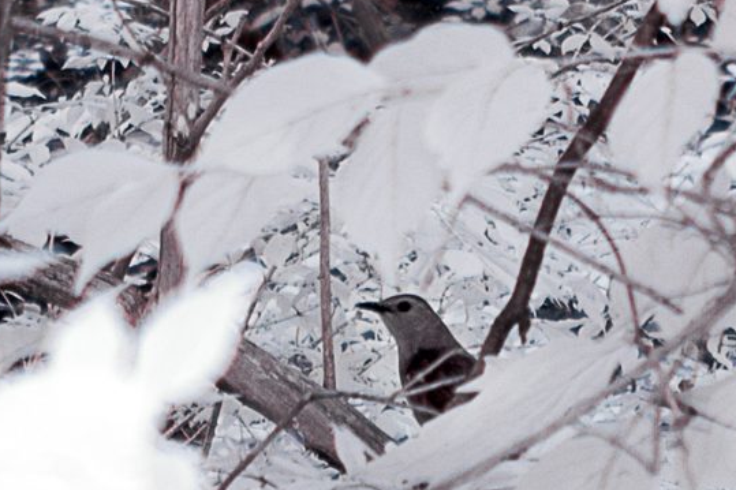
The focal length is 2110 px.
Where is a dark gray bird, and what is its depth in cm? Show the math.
Position in the image: (425, 354)
Endpoints: (393, 296), (451, 407)
Size in pixels = √((451 − 393)² + (407 − 296)²) = 125 px
Physical size ≈ 9.5 cm
Distance = focal length × physical size ÷ size in pixels = 2110 × 9.5 ÷ 125 = 160.4 cm
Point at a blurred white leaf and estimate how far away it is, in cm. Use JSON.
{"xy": [60, 447], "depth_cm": 66.7}
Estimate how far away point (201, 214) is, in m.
0.75
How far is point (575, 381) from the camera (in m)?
0.78
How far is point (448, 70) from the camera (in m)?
0.74
